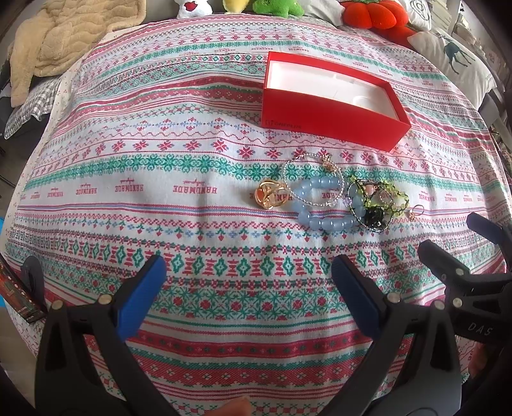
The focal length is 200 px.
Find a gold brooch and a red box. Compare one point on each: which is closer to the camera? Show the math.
Gold brooch: pixel (265, 194), depth ≈ 17.6 cm
Red box: pixel (299, 87), depth ≈ 19.8 cm
Comparison: 17.6 < 19.8
Closer: gold brooch
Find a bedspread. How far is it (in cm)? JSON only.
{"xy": [157, 153], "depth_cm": 18.1}
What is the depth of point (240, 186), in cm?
18.6
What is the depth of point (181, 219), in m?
0.17
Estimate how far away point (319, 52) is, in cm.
29.4
